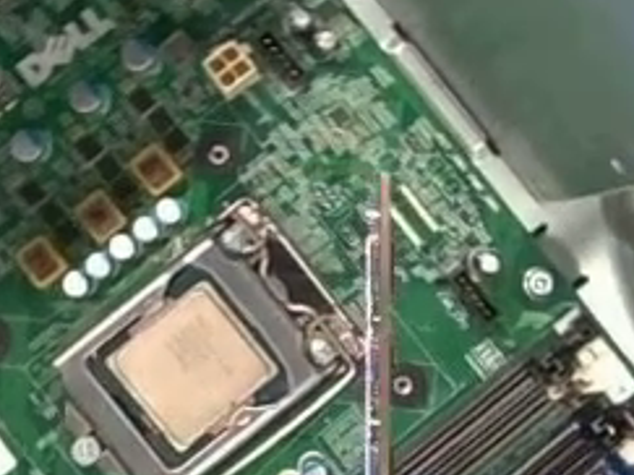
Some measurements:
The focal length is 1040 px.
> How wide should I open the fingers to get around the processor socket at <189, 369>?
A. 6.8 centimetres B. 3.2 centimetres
A
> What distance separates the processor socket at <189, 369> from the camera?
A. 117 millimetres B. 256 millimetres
B
